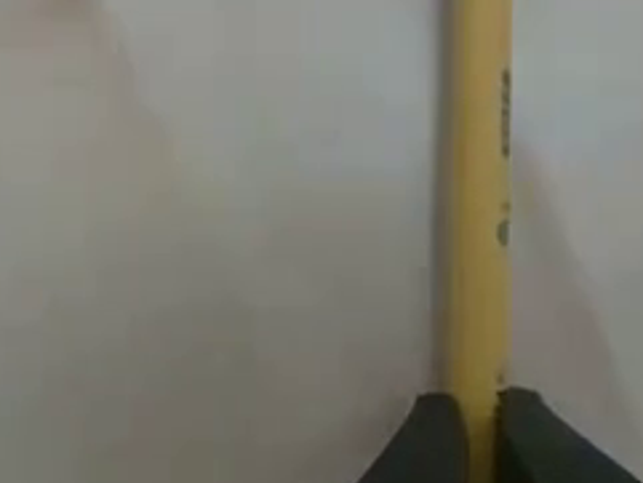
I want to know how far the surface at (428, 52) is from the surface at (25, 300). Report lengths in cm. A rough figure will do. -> My estimate is 6 cm.
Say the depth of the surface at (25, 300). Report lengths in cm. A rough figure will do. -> 11 cm, roughly.
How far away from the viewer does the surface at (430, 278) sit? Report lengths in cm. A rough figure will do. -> Its depth is about 11 cm.
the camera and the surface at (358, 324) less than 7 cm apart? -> no
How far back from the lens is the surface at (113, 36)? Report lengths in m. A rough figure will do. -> Roughly 0.11 m from the viewpoint.
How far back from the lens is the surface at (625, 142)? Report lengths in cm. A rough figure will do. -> That's 12 cm.
